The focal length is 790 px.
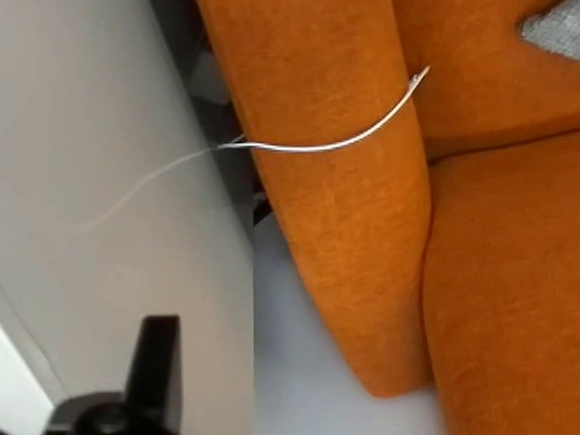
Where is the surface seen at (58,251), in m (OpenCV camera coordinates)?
(-0.128, 0.019, 0.430)

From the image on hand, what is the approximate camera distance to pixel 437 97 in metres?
1.027

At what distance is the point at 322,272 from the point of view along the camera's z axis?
96.2 cm

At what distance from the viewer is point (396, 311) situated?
3.258 feet

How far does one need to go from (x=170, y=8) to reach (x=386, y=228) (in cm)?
35.6

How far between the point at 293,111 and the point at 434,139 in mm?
284

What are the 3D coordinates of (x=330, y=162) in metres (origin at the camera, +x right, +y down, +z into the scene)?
(0.045, -0.061, 0.878)

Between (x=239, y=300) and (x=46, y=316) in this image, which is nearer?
(x=46, y=316)

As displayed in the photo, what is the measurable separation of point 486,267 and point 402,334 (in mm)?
136

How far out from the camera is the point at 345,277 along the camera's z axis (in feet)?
3.141

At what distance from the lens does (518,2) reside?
3.159ft

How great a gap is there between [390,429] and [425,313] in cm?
16.3

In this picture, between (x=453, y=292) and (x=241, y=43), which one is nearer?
(x=241, y=43)

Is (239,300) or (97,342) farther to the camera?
(239,300)

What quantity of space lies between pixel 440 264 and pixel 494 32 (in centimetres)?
29.0

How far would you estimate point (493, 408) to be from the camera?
2.869 feet

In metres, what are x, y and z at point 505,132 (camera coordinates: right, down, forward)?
(0.281, -0.110, 1.057)

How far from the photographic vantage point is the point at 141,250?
588 millimetres

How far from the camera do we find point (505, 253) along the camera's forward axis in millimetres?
972

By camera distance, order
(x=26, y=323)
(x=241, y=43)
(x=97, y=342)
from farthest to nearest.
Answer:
(x=241, y=43), (x=97, y=342), (x=26, y=323)

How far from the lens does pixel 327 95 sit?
83.9 cm

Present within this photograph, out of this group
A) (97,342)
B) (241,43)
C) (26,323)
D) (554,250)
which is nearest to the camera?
(26,323)

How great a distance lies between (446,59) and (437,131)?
0.099m
